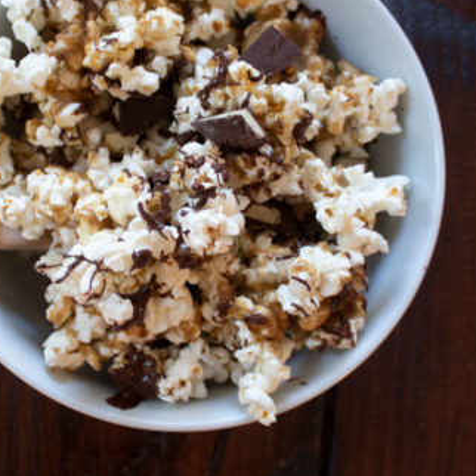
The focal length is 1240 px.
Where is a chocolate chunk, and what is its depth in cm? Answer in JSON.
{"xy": [232, 130], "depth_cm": 39.9}
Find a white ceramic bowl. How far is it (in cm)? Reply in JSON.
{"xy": [352, 36], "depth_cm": 43.4}
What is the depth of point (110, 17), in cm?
42.2
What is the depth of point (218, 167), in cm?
39.9
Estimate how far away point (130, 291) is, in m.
0.404
